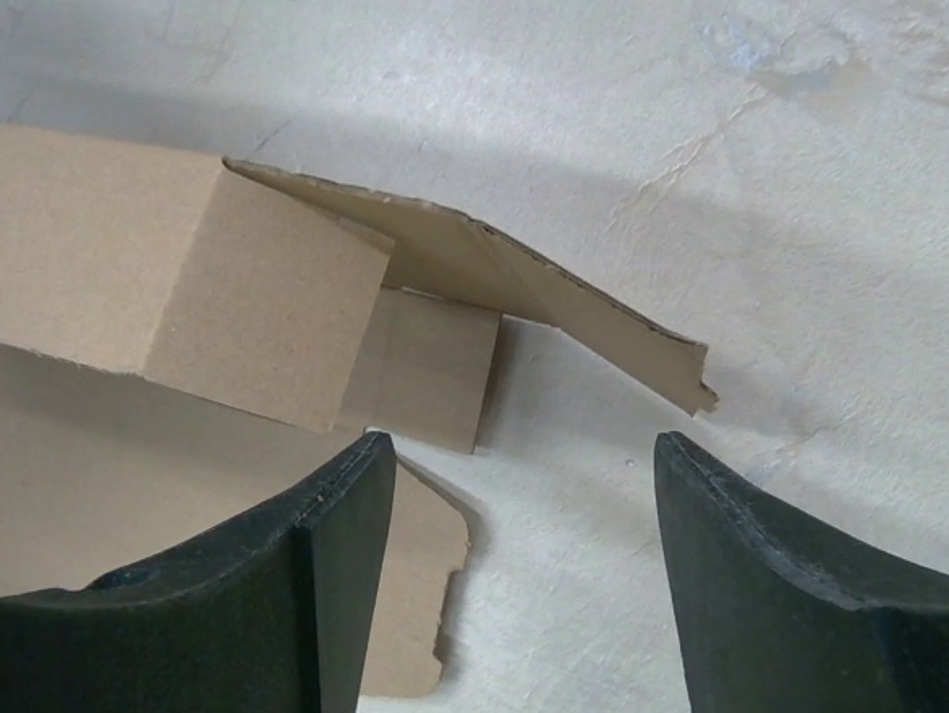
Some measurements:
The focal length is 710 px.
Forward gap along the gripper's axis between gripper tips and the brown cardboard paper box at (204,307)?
17 mm
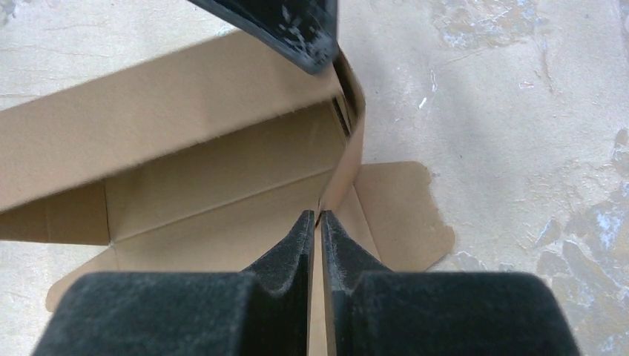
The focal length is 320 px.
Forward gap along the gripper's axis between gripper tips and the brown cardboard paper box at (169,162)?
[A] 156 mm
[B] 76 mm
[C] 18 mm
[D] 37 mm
B
